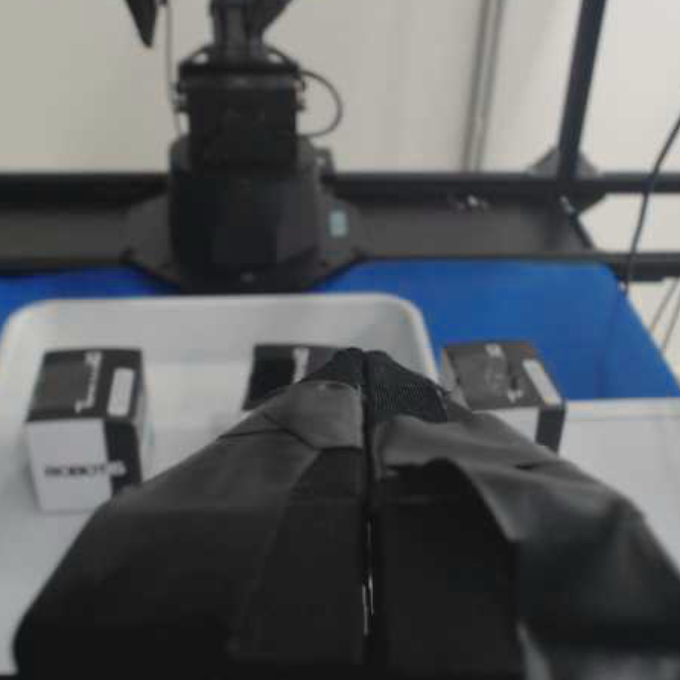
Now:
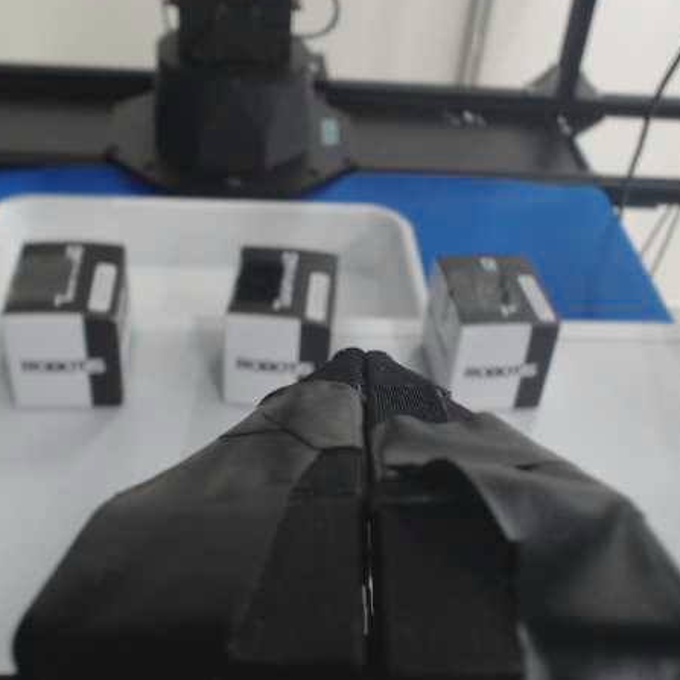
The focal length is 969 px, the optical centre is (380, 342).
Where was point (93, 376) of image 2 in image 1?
[114, 478]
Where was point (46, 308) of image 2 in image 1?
[68, 415]
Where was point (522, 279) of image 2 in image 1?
[527, 363]
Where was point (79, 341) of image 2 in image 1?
[100, 445]
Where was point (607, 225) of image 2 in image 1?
[614, 302]
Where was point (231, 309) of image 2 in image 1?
[246, 407]
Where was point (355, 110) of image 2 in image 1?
[362, 201]
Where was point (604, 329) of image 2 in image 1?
[613, 407]
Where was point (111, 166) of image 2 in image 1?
[128, 268]
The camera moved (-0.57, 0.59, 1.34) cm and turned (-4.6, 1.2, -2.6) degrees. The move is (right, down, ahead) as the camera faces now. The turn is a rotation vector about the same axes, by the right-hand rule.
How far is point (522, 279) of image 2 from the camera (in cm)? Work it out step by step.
Same point in image 1: (527, 363)
Lens distortion: small
With the camera's turn undone = (527, 363) rotated by (4.6, -1.2, 2.6) degrees = (507, 291)
Disparity in x = 507 - 522 = -15 px
Pixels from centre = 507 - 380 = 127 px
Depth = (focal length · move right - pixels from centre · move ahead) / disparity = (969 · (-0.57) - 127 · 1.34) / (-15) = (-552.33 - 170.18) / (-15) = -722.51 / (-15) = 48.2 cm
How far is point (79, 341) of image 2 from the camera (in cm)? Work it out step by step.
Same point in image 1: (100, 445)
Lens distortion: small
With the camera's turn undone = (100, 445) rotated by (4.6, -1.2, 2.6) degrees = (77, 354)
Disparity in y = 354 - 341 = 13 px
Pixels from centre = 354 - 342 = 12 px
Depth = (focal length · move down - pixels from centre · move ahead) / disparity = (969 · 0.59 - 12 · 1.34) / 13 = (571.71 - 16.08) / 13 = 555.63 / 13 = 42.7 cm
